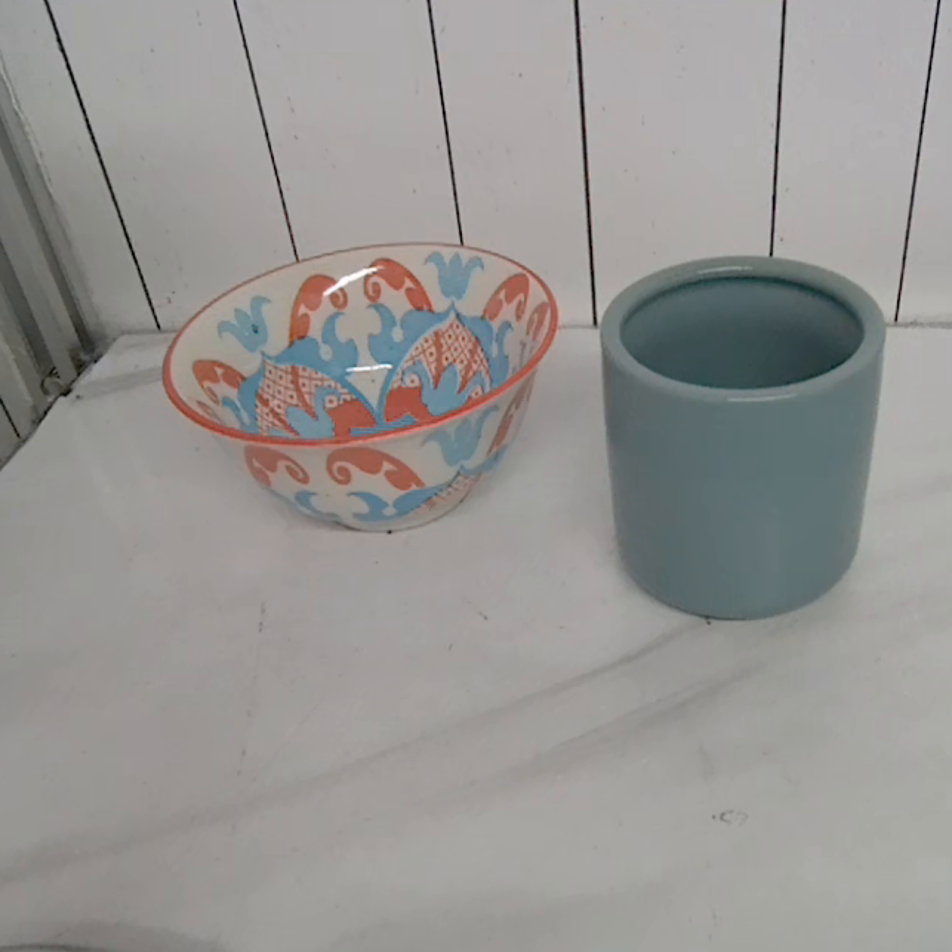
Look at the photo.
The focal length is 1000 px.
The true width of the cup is 0.067 m.
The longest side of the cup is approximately 0.095 m.
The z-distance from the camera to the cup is 0.288 m.
